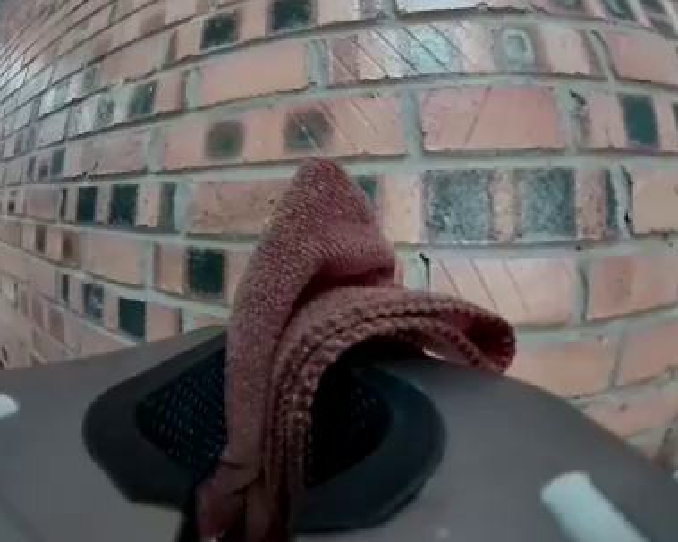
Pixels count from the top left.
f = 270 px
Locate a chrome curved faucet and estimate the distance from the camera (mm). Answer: Not found
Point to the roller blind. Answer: Roller blind not visible
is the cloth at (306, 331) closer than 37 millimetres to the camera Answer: No
